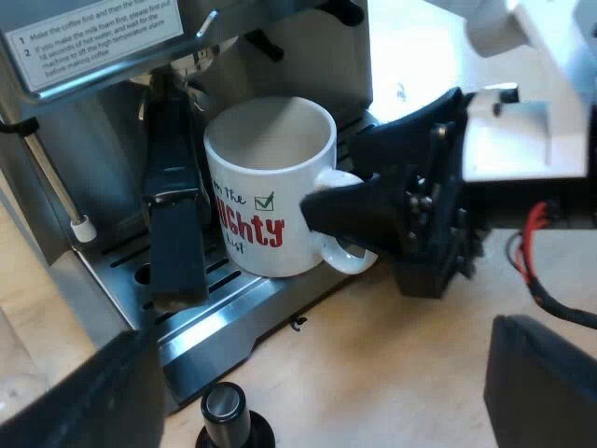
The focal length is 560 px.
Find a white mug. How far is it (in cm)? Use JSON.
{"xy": [270, 173], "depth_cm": 31.4}
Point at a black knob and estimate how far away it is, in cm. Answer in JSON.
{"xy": [224, 411], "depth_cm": 30.4}
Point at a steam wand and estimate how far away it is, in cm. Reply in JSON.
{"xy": [56, 187], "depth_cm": 34.5}
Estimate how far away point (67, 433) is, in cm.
7.8
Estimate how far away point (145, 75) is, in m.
0.281
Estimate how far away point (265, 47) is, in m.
0.353
